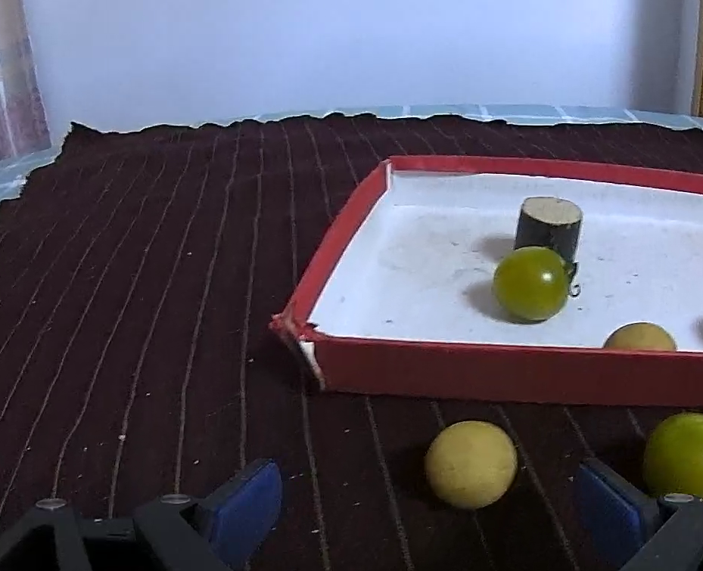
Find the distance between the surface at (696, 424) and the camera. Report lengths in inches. 5.7 in or so.
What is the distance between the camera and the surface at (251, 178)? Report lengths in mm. 447 mm from the camera.
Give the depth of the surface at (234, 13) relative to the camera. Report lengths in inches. 34.3 in, roughly.
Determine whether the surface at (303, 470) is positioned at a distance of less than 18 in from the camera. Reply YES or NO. YES.
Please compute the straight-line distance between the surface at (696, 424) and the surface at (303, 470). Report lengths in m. 0.130 m
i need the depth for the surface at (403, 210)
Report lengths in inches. Estimated at 13.9 in.
